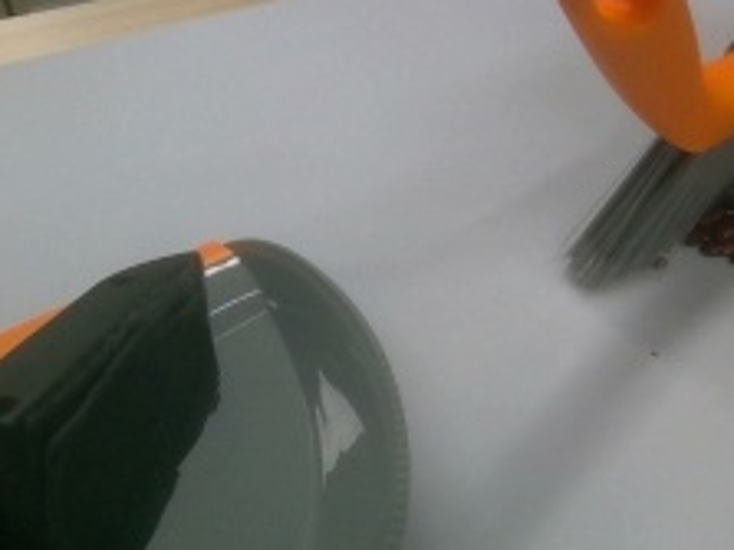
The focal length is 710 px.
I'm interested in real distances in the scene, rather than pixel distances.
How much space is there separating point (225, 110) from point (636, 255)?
0.19 m

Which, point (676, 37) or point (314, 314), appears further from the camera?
point (314, 314)

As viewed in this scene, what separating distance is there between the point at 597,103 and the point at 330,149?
0.14 metres

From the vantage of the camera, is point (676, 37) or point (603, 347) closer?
point (676, 37)

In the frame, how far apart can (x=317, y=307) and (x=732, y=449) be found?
0.406 ft

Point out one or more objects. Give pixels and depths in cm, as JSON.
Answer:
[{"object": "dustpan", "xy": [288, 498], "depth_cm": 18.3}]

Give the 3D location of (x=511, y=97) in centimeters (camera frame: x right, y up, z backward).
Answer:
(7.0, 8.6, -33.4)

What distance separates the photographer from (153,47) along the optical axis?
14.24 inches

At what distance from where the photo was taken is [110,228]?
0.26 meters

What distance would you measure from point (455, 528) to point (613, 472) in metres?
0.05

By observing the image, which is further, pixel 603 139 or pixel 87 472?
pixel 603 139

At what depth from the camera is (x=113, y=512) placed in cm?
7.4

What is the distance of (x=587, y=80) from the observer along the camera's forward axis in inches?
13.73

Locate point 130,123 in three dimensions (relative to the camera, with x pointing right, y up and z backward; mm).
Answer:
(-99, 64, -311)

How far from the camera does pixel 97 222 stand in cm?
26.4

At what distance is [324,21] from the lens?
15.40 inches

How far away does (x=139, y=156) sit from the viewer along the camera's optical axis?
11.56 inches

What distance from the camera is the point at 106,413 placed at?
0.236 feet
